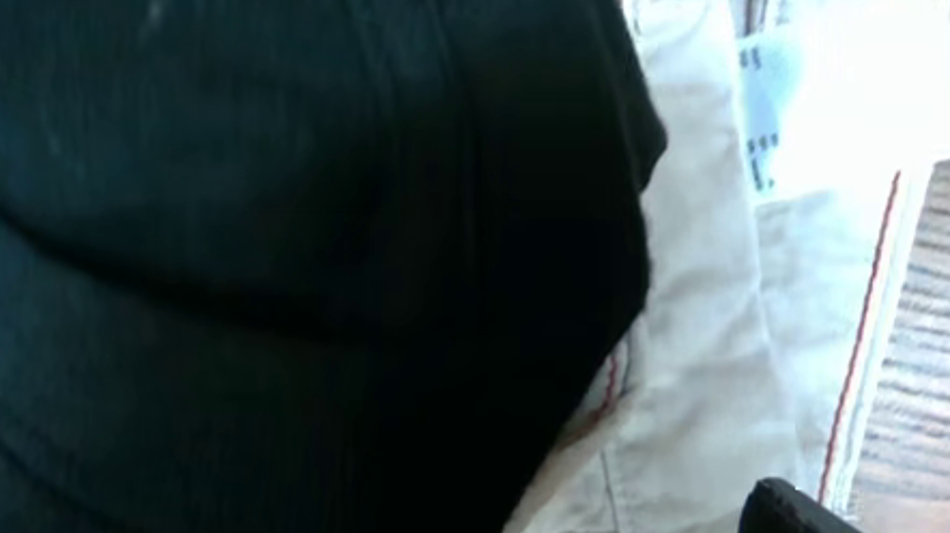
The left/right gap between the gripper fingers and the small printed label at pixel (x=759, y=114) measures 5 cm to the right.
Straight-line range from the fingertips to the cream garment at pixel (x=802, y=280): 9 cm.
Seen from the wrist camera, the small printed label at pixel (x=759, y=114) sits off the gripper axis vertically, at 3 cm up.
The depth of the small printed label at pixel (x=759, y=114) is 15 cm.
